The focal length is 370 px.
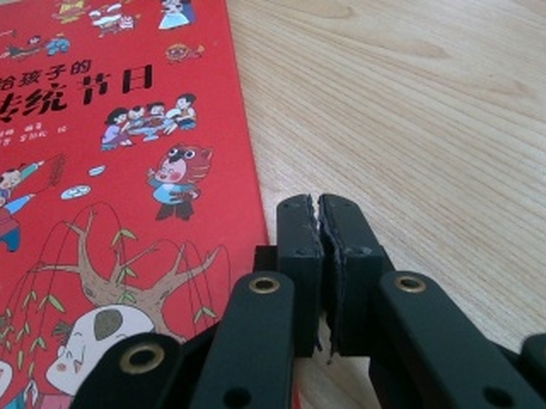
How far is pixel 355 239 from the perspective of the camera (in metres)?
0.076

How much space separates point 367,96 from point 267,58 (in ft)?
0.167

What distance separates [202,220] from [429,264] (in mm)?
69

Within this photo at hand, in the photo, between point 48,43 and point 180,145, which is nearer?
point 180,145

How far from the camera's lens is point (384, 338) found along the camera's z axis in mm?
69

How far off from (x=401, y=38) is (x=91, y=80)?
135mm

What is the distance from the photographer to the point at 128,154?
132 mm

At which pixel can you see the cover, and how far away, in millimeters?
[69,169], 131 millimeters

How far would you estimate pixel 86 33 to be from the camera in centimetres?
17.7

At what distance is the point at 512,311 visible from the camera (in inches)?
3.82

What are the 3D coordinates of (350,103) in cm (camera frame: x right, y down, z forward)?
(3.1, -4.0, 14.6)

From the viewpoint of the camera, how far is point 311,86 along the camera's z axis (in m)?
0.154

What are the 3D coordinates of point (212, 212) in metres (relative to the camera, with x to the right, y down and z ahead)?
(-0.018, 0.002, 0.115)

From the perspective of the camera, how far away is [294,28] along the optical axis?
177mm

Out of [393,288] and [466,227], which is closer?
[393,288]

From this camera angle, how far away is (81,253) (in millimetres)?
113

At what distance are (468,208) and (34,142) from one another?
0.510 ft
